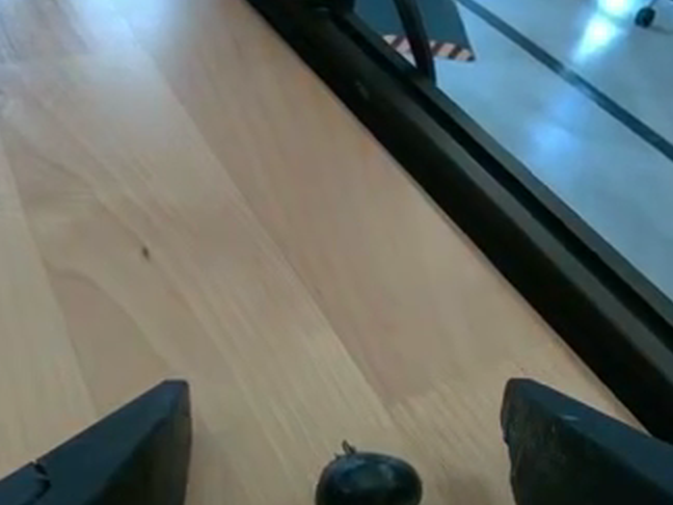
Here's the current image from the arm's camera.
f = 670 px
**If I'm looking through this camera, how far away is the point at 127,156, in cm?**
15.6 centimeters.

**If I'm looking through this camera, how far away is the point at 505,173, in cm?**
18.1 centimeters.

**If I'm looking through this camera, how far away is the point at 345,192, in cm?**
16.4 centimeters.

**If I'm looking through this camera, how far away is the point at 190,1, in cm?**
22.4 centimeters.

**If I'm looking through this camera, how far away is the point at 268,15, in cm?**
23.2 centimeters.

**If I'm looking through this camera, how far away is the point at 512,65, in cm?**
210.1 centimeters.

